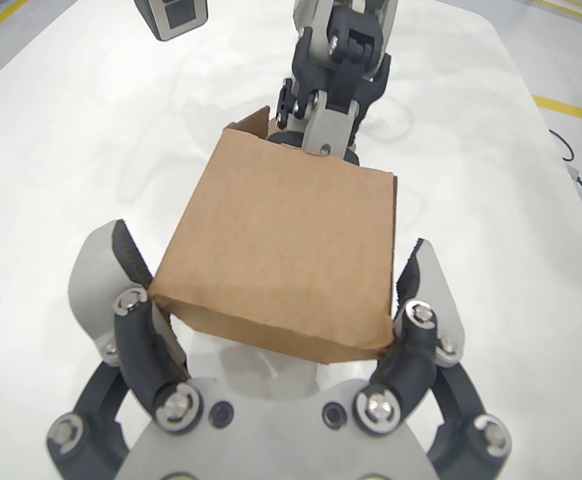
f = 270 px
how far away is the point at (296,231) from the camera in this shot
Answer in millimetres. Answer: 97 millimetres
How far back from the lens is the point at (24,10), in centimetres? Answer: 130.5 centimetres
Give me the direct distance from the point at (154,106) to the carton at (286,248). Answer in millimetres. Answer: 215 millimetres
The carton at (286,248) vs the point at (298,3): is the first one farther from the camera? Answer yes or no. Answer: No
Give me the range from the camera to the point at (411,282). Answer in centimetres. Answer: 10.1 centimetres
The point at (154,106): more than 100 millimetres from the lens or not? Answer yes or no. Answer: Yes
